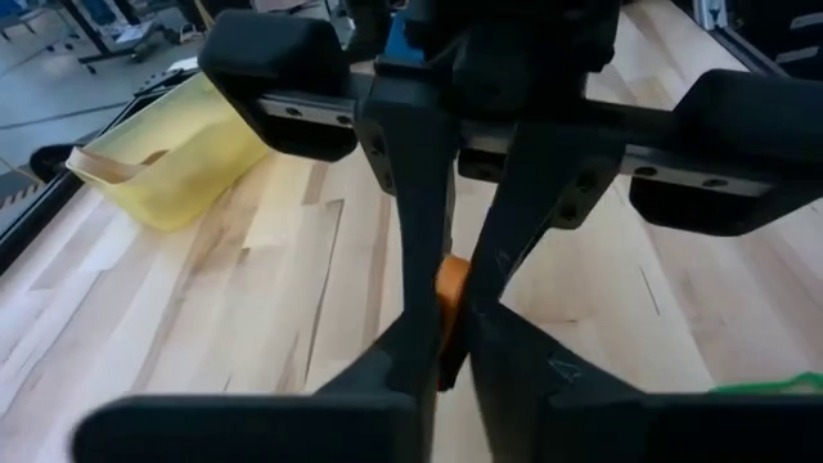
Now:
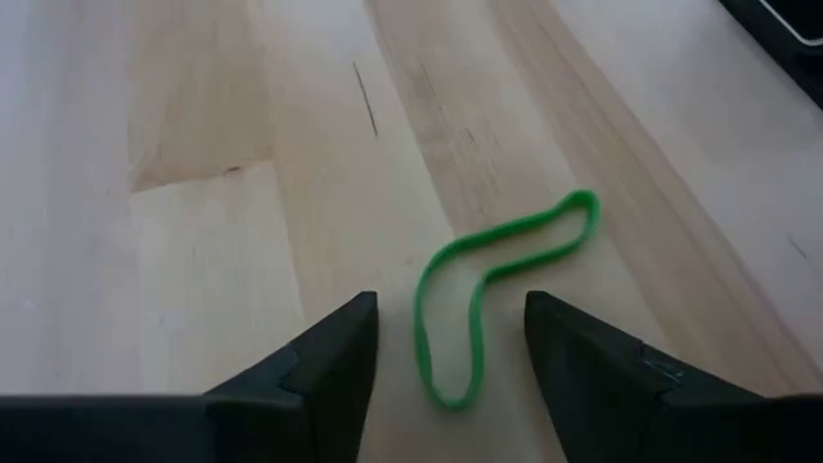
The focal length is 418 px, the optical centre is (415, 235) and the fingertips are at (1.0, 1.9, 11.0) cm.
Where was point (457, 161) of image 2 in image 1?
[714, 335]
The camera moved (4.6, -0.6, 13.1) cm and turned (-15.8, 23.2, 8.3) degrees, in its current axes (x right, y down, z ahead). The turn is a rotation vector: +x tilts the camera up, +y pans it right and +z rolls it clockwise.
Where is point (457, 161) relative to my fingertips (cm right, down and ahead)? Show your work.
Match in image 1: (714, 335)
Lens distortion: too large to triangulate
Depth ≈ 13.4 cm
Right of the camera = (x - centre x) * depth / focal length = (457 - 415) * 13.4 / 418 = 1.3 cm
Down from the camera = (y - centre y) * depth / focal length = (161 - 235) * 13.4 / 418 = -2.4 cm
Offset = (right, down, depth) - fingertips = (1.3, -2.4, 13.4) - (1.0, 1.9, 11.0) = (0.3, -4.3, 2.4) cm
Between the fingers? no
